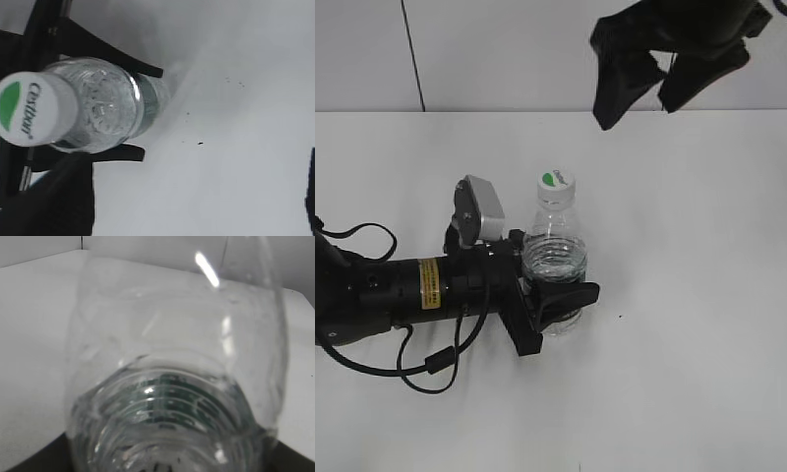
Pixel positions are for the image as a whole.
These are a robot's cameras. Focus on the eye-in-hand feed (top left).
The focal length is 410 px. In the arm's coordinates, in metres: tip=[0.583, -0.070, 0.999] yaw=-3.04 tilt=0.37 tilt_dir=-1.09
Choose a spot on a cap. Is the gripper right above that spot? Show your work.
Cap: pixel (30, 108)
Going straight down, the gripper lands at: (235, 103)
Gap right in the picture ≈ -0.075 m
Gap up in the picture ≈ 0.016 m
Picture right, in the arm's axes = (cos(yaw), sin(yaw)) = (cos(-3.04), sin(-3.04)) = (-0.995, -0.101)
Picture up, in the arm's axes = (-sin(yaw), cos(yaw)) = (0.101, -0.995)
Move = gap right × picture right + gap up × picture up = -0.075 × (-0.995, -0.101) + 0.016 × (0.101, -0.995) = (0.076, -0.008) m
Target = tip + move = (0.583, -0.070) + (0.076, -0.008) = (0.659, -0.078) m
Length of the move = √(0.076² + (-0.008)²) = 0.076 m
Lined up (within 0.02 m)? 0.076 ≥ 0.02, so no
